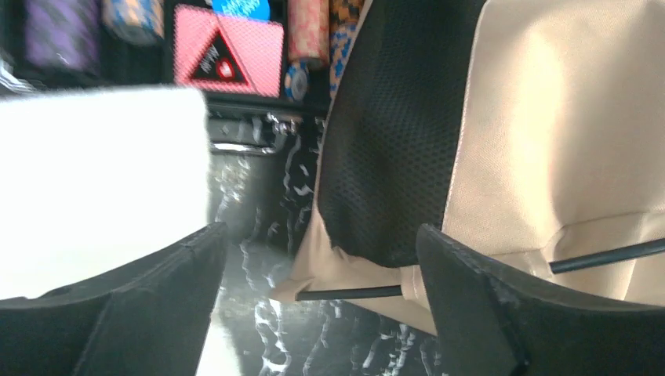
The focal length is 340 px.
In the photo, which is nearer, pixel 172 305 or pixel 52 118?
pixel 172 305

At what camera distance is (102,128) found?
208mm

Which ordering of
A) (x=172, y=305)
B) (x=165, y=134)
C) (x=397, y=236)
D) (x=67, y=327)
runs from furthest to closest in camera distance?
(x=165, y=134) → (x=397, y=236) → (x=172, y=305) → (x=67, y=327)

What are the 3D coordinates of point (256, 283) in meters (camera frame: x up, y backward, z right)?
(-0.088, -0.323, -0.066)

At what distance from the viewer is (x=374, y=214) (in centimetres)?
20.4

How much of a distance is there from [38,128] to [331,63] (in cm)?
23.5

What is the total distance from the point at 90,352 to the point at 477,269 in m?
0.091

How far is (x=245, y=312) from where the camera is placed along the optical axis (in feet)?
1.047

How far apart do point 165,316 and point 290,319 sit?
262mm

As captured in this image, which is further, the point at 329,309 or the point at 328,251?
the point at 329,309

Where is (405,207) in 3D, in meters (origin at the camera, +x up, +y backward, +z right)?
(-0.009, -0.191, 0.045)

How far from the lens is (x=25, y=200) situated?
18.6cm

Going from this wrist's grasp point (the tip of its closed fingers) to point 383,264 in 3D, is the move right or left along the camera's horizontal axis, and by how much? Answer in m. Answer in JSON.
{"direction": "right", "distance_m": 0.036}

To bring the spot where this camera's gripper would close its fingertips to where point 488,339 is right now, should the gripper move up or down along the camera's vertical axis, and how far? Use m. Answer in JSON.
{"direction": "down", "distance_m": 0.020}

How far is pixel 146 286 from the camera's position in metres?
0.083

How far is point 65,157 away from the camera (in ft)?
0.642

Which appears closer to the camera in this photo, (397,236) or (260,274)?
(397,236)

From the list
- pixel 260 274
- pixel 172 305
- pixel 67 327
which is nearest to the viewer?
pixel 67 327

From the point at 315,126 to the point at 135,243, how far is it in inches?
7.97

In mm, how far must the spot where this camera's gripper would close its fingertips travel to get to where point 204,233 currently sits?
49

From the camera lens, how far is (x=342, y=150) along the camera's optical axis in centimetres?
21.9

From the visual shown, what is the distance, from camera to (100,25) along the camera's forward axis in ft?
0.807

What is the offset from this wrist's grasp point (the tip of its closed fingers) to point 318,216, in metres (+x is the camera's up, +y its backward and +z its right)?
(0.001, -0.075, -0.003)

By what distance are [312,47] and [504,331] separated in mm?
286

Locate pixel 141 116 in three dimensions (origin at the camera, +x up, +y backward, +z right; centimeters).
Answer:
(5.0, -22.3, -12.1)

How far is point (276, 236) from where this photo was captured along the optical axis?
1.092ft

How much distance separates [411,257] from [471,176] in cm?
5.9
